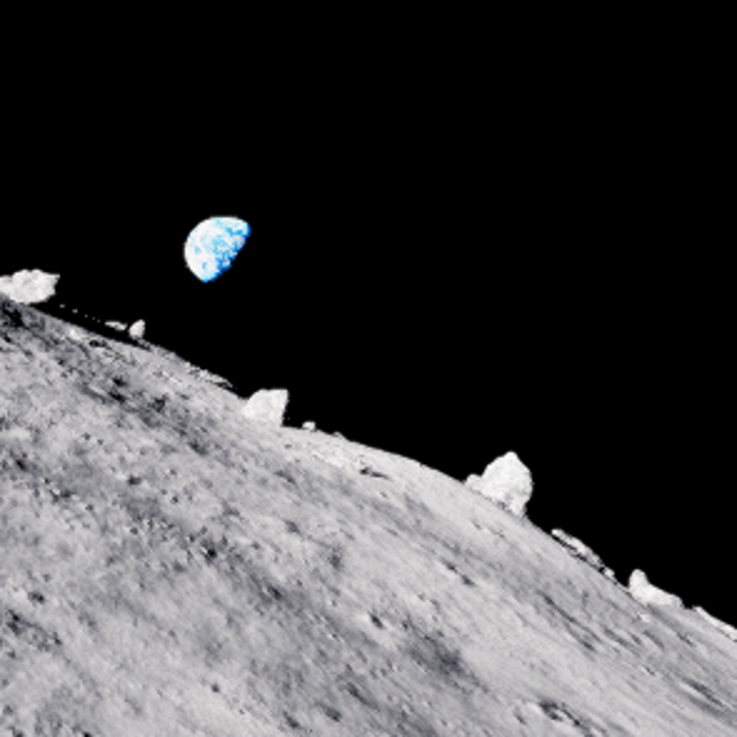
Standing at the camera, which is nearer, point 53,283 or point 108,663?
point 108,663

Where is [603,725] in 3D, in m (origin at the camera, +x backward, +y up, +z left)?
(-16.19, -7.99, -5.21)

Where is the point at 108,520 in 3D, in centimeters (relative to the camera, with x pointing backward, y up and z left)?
(-1870, -359, 569)

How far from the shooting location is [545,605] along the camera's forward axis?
27598 millimetres

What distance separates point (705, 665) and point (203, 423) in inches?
1036

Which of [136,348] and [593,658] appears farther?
[136,348]

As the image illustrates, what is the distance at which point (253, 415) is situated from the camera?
166 feet

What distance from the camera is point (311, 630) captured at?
16002 mm

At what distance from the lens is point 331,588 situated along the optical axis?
64.4 feet

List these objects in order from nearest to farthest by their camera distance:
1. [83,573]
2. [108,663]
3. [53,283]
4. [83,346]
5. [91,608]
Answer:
[108,663] → [91,608] → [83,573] → [83,346] → [53,283]

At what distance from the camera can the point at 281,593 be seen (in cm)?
1782

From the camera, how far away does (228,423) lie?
45.2 m

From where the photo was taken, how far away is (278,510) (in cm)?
2615

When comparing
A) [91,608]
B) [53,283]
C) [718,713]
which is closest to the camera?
[91,608]

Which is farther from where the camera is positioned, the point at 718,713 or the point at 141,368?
the point at 141,368

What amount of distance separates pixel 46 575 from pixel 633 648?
67.8ft

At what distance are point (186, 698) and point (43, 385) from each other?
2271 centimetres

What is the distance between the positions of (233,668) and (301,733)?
204cm

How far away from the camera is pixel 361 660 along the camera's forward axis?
1523 cm

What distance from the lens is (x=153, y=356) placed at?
56.3 m

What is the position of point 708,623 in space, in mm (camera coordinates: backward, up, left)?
(-43928, -15350, -20489)

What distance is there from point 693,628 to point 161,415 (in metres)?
29.4

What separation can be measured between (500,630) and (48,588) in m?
12.5
